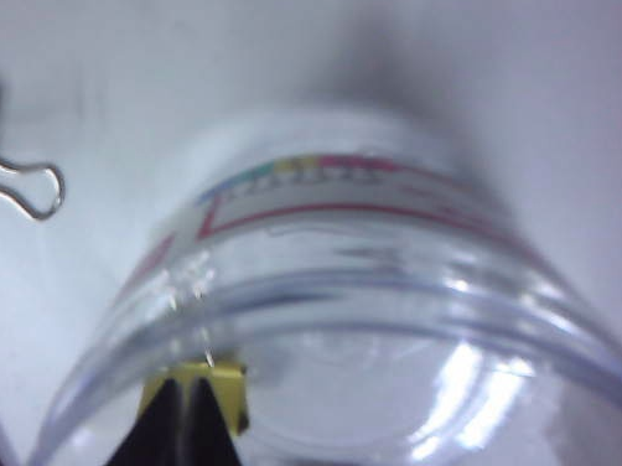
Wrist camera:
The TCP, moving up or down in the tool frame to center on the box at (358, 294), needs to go 0.2 centimetres up.
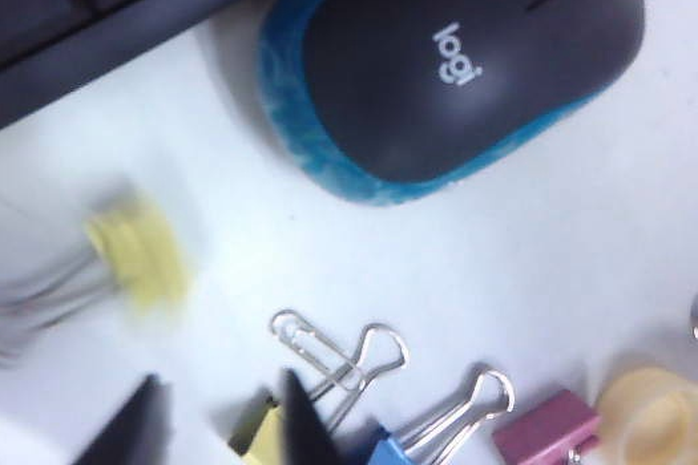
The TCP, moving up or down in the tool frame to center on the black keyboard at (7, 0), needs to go 4.9 centimetres up.
